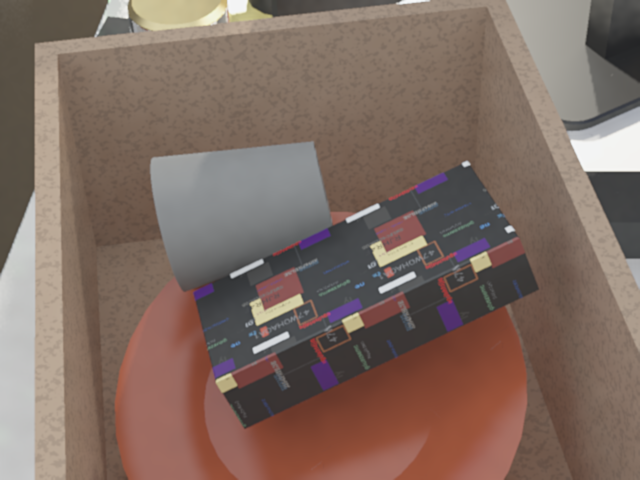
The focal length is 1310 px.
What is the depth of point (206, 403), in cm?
75.8
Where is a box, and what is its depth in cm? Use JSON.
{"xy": [361, 294], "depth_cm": 68.4}
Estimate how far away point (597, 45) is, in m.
1.062
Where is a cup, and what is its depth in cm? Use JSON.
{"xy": [236, 207], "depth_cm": 72.6}
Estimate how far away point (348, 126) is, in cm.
88.9
